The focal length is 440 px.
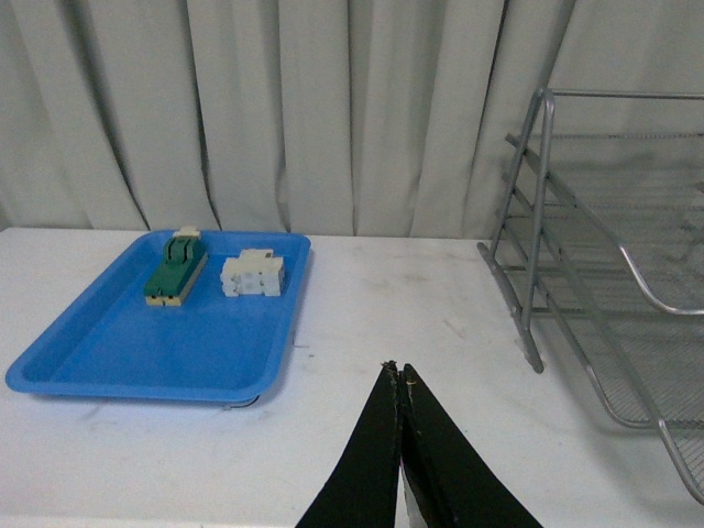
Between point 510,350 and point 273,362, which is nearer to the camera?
point 273,362

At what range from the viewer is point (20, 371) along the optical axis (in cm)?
41.9

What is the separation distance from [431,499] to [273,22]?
22.99 inches

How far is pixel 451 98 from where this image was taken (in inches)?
22.61

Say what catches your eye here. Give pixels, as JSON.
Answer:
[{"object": "blue tray", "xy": [144, 352]}]

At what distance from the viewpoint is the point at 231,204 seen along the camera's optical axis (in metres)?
0.686

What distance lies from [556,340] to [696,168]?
1.147 feet

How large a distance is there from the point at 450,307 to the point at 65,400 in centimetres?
44.2

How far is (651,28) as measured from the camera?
0.525 m

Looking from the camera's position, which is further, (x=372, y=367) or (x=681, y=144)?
(x=681, y=144)

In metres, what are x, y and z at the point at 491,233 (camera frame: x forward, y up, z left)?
(0.713, 0.060, -0.226)

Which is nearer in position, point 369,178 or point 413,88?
point 413,88

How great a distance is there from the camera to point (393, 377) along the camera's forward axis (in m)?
0.091

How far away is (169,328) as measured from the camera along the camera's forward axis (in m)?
0.525

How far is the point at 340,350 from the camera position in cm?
49.8

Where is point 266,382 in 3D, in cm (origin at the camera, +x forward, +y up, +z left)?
(41.5, -10.6, 8.0)

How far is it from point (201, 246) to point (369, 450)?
2.002ft

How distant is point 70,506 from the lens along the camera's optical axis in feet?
1.120
